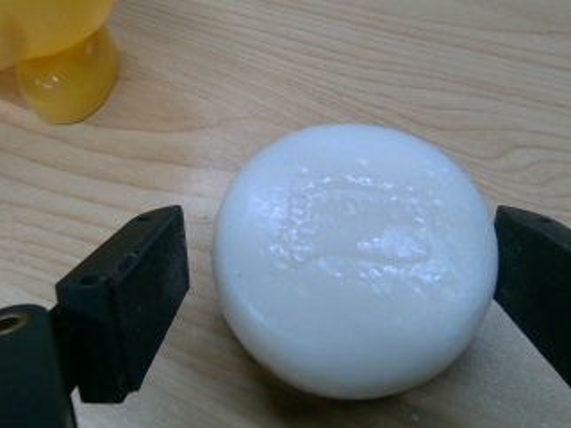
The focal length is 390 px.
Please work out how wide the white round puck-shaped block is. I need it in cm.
Just about 5.9 cm.
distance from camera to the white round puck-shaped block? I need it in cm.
The white round puck-shaped block sits about 7.3 cm away.
